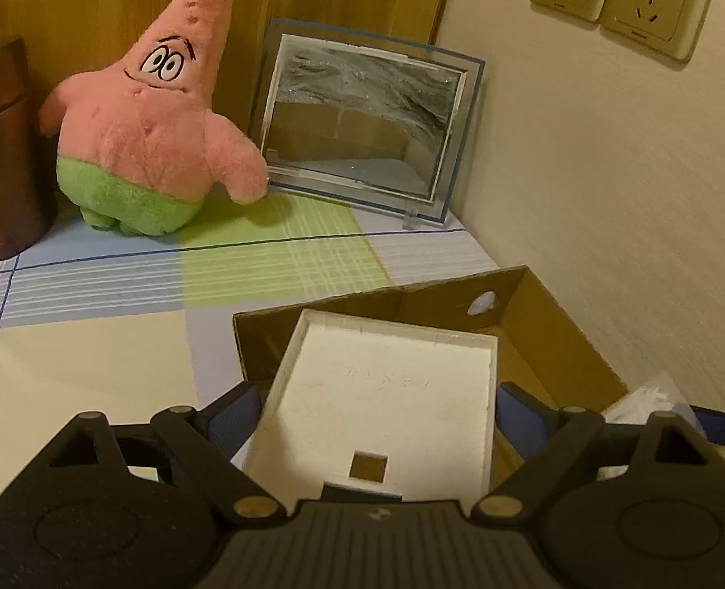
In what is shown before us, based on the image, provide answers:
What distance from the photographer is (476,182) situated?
1.377ft

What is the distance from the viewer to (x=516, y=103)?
0.344 meters

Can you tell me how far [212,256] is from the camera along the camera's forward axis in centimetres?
34.2

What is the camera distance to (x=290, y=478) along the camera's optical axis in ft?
0.429

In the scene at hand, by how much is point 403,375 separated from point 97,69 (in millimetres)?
402

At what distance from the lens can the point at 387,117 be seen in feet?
1.245

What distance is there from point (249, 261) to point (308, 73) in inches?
7.65

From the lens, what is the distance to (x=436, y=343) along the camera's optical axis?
0.541 feet

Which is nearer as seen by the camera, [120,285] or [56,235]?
[120,285]

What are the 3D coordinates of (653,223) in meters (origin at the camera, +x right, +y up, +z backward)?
(0.205, 0.050, -0.241)

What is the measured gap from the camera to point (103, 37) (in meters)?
0.286

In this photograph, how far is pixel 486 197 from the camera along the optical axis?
0.409 m

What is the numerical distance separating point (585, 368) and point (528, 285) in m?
0.077

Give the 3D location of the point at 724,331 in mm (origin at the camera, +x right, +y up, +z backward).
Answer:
(236, -26, -196)

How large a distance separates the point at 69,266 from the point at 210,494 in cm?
33.8

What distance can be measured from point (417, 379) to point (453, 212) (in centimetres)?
34.5

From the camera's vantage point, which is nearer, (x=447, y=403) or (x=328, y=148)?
(x=447, y=403)

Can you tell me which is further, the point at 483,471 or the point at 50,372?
the point at 50,372

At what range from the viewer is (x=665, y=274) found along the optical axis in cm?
23.7

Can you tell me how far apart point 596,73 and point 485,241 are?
20.9 centimetres

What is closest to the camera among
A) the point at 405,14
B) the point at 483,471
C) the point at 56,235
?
the point at 483,471

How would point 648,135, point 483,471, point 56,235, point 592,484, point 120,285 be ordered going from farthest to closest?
point 56,235, point 120,285, point 648,135, point 483,471, point 592,484

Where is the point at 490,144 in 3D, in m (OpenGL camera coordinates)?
(0.129, 0.152, -0.389)
